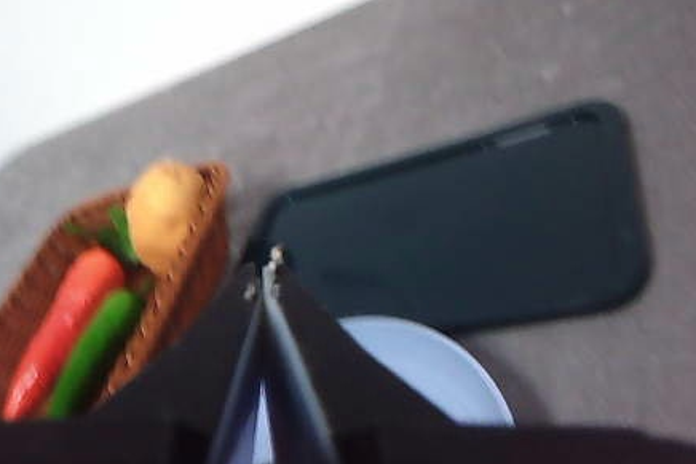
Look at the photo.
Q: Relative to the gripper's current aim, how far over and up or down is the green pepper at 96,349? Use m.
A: Left: 0.113 m / down: 0.234 m.
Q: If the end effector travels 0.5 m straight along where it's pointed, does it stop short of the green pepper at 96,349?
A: No.
